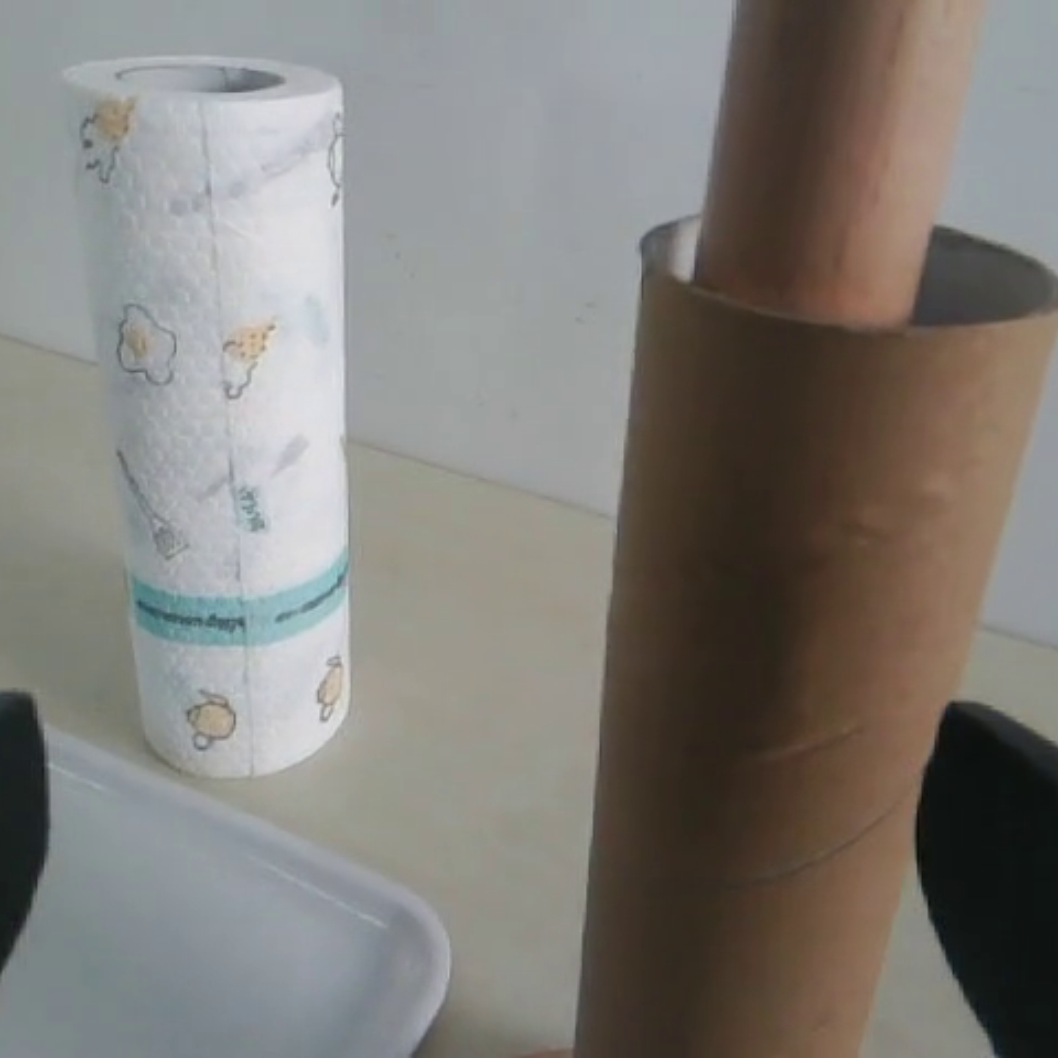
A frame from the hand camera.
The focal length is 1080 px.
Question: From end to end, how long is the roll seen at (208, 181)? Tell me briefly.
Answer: It measures roughly 25.4 cm.

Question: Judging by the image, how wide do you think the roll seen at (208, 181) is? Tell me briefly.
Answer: Somewhere near 7.6 cm.

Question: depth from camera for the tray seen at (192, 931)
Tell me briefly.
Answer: Close to 34.9 cm.

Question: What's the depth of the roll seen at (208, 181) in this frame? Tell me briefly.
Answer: I'd estimate 31.2 cm.

